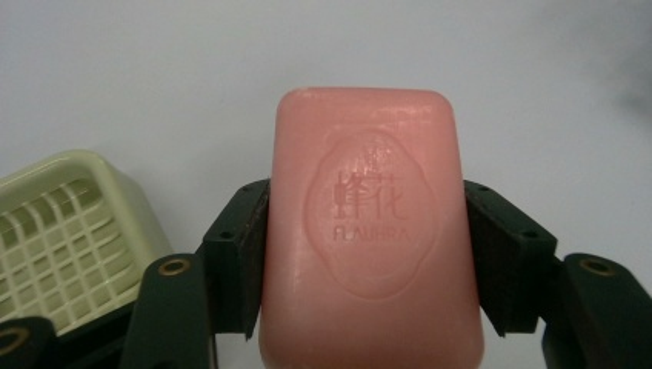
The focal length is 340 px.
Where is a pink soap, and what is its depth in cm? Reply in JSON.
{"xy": [369, 295], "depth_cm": 6.9}
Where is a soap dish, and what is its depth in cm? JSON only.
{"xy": [82, 237], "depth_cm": 16.2}
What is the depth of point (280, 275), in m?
0.071
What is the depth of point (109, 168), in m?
0.158
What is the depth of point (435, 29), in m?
0.245
